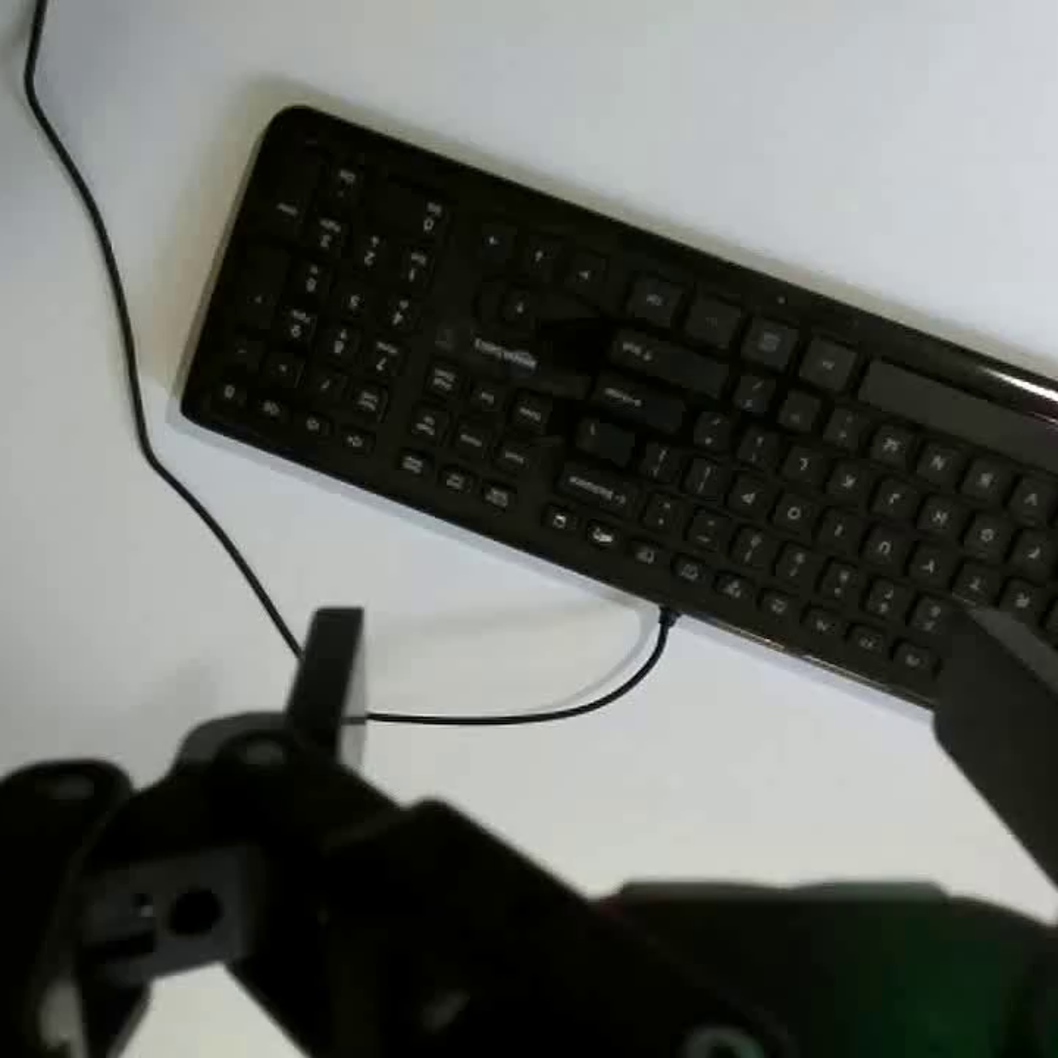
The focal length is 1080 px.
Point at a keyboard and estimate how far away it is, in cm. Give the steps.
Pixel: (706, 435)
Edge pixels: (707, 621), (827, 297)
Size in pixels = sqrt((827 - 707)**2 + (621 - 297)**2) = 346 px
Real size ~ 13.7 cm
Distance = focal length * real size / size in pixels = 1080 * 13.7 / 346 = 42.8 cm
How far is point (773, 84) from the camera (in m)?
0.411
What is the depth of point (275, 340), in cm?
44.9
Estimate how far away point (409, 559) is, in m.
0.484
